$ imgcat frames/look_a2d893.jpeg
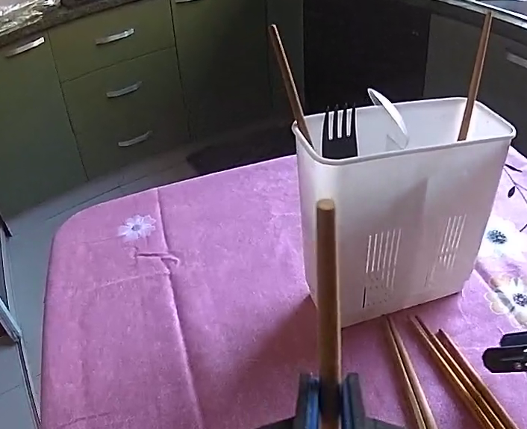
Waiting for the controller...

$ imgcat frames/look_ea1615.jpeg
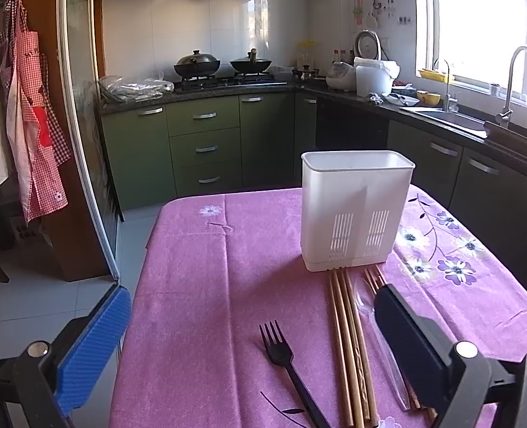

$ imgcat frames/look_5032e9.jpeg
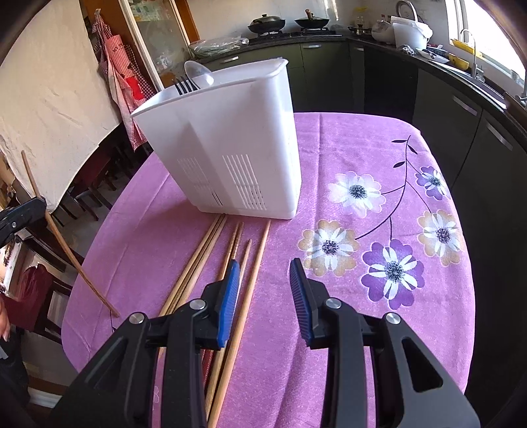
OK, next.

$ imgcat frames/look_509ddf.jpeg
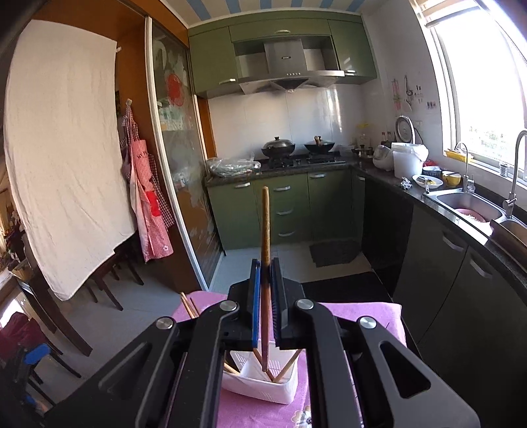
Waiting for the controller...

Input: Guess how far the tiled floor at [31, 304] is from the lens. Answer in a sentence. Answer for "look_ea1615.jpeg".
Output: That's 115.0 cm.
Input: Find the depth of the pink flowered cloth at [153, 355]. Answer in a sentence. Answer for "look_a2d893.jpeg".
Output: That's 35.3 cm.
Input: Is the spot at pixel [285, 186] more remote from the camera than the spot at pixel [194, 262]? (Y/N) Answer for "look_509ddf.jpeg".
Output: Y
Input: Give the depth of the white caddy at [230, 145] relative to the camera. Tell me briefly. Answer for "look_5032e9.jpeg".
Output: Around 15.4 cm.
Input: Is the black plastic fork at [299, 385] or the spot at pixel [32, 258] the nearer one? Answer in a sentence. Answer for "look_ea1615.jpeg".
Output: That's the black plastic fork at [299, 385].
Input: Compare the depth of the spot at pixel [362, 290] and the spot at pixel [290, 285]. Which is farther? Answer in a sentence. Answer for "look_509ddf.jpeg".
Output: The spot at pixel [362, 290] is deeper.
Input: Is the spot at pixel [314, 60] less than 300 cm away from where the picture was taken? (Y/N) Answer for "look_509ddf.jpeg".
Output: Y
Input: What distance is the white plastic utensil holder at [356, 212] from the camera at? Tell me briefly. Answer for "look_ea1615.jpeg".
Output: 36.3 cm, roughly.
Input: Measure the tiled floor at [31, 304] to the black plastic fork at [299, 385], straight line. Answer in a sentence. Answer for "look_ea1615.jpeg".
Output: My estimate is 158.5 cm.
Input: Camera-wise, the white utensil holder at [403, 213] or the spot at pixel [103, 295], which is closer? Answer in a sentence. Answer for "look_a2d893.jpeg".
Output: The white utensil holder at [403, 213] is nearer.
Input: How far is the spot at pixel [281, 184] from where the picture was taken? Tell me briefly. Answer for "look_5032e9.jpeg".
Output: Looks like 18.1 cm.
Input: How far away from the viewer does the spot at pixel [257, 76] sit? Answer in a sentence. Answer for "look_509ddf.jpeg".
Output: It's roughly 142.0 cm from the lens.
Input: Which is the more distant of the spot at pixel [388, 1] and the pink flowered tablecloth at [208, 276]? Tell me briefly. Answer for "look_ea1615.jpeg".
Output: The spot at pixel [388, 1], by depth.
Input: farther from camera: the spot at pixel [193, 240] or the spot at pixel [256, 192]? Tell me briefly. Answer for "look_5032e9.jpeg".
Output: Probably the spot at pixel [193, 240].
